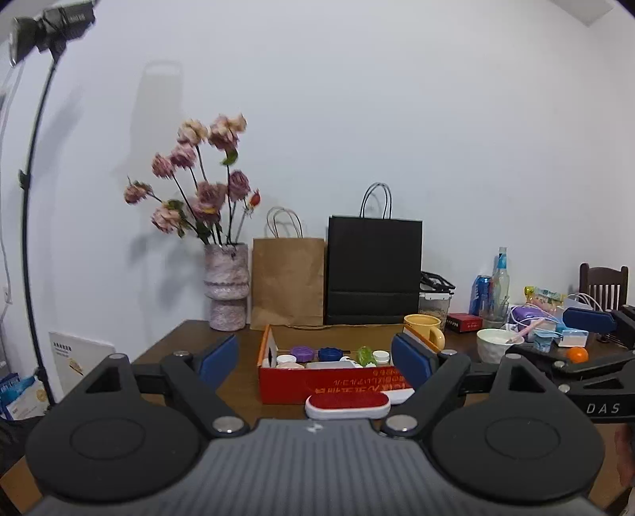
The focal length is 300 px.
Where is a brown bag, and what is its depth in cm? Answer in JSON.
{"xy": [287, 267], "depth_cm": 82.9}
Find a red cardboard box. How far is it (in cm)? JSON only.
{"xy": [281, 386], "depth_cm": 44.1}
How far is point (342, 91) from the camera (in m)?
0.834
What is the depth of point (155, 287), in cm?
89.2
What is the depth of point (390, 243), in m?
0.778
